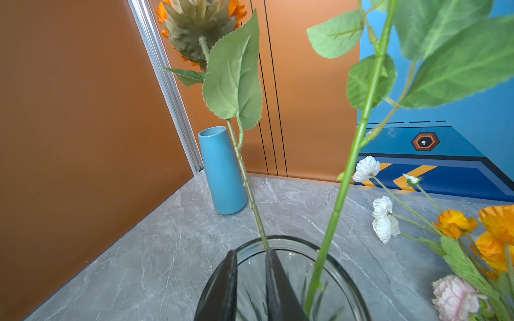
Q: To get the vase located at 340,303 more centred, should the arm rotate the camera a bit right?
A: yes
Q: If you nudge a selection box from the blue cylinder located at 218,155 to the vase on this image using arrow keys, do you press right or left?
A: right
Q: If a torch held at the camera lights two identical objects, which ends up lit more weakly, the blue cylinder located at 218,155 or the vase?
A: the blue cylinder
